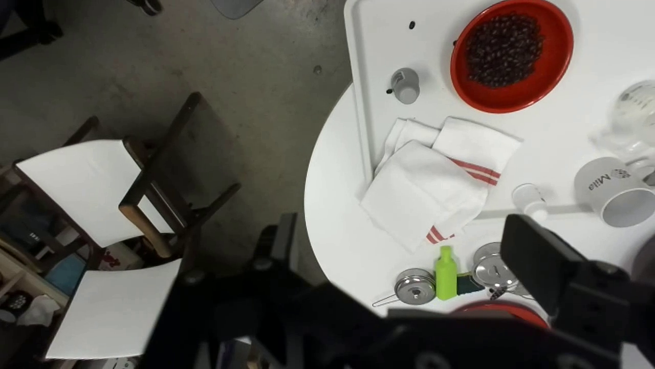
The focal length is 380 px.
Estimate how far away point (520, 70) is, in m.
0.58
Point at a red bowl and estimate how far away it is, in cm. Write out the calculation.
Pixel: (508, 99)
Edges: (451, 56), (570, 56)
Span in the image = 570 − 451 = 119 px
Physical span ≈ 16.6 cm
Distance = focal length × physical span ÷ span in the image = 380 × 16.6 ÷ 119 = 53.0 cm
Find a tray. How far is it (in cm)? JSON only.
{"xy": [612, 58], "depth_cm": 57.2}
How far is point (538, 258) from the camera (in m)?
0.14
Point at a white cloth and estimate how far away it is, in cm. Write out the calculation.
Pixel: (440, 168)
Edges: (395, 239), (465, 120)
Span in the image = √((465 − 395)² + (239 − 120)²) = 138 px
Physical span ≈ 25.6 cm
Distance = focal length × physical span ÷ span in the image = 380 × 25.6 ÷ 138 = 70.5 cm
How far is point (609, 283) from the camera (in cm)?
10.9
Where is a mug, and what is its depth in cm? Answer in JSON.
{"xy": [612, 190], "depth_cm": 60.2}
